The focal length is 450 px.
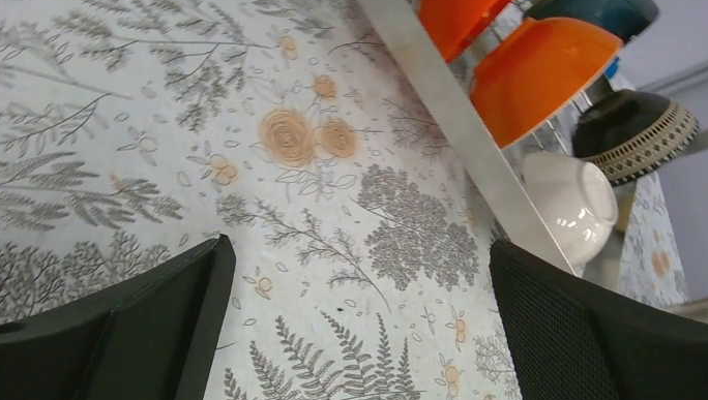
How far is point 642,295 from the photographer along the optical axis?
567 millimetres

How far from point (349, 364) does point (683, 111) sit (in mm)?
365

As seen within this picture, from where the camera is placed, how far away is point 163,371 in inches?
3.98

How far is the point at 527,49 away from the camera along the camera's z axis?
0.954 feet

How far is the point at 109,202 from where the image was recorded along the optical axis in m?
0.207

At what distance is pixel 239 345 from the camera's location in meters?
0.227

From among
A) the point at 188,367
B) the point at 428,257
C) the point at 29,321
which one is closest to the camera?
the point at 29,321

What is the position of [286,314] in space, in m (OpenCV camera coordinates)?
(-0.037, 0.063, 0.247)

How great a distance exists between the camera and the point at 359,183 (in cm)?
30.9

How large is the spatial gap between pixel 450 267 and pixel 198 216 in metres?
0.198

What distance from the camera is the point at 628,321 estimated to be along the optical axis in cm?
7.6

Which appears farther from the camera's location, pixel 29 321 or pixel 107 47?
pixel 107 47

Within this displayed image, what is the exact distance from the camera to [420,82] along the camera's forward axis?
0.291 metres

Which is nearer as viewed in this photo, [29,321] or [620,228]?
[29,321]

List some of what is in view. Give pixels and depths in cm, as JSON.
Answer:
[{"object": "flowered desk", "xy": [130, 142], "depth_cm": 22.0}]

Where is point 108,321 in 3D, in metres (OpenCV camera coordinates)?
(-0.044, 0.022, 0.081)

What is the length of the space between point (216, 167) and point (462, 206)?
8.39 inches

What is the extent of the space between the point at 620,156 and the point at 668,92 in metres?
0.583
